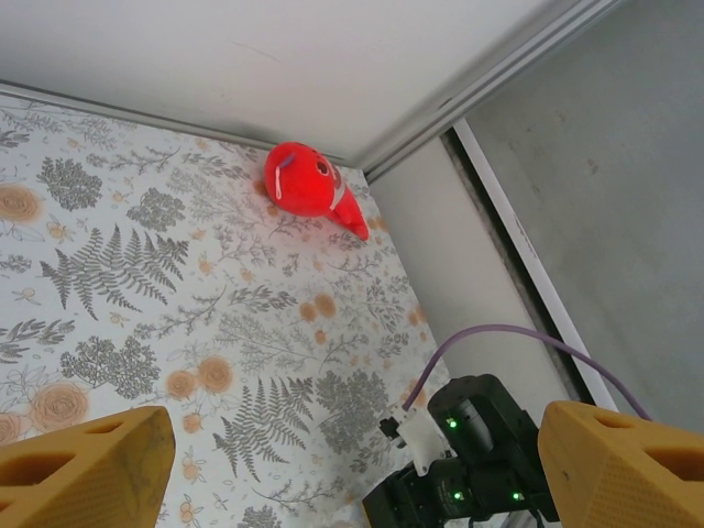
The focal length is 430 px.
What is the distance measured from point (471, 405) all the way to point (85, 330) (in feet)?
1.172

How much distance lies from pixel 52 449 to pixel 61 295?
384 millimetres

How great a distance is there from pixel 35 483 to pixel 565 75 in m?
0.899

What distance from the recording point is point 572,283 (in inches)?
30.49

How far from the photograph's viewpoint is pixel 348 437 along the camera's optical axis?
56.3 centimetres

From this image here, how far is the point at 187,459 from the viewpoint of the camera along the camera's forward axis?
408 millimetres

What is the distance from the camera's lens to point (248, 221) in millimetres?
606

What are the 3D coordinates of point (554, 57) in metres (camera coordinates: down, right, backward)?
(-0.371, 0.373, -0.771)

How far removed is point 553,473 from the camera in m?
0.089

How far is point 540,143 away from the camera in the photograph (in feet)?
2.609

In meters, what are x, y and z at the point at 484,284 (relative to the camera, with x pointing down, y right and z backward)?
(0.041, 0.282, -0.889)

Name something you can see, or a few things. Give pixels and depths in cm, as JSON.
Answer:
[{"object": "red-orange fish plush", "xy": [309, 187], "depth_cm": 60.6}]

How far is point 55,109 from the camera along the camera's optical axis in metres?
0.468

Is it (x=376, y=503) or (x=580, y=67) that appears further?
(x=580, y=67)

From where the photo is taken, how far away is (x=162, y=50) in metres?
0.521

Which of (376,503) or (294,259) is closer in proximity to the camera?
(376,503)

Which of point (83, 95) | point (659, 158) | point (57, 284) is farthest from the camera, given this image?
point (659, 158)

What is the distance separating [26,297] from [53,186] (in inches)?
4.88
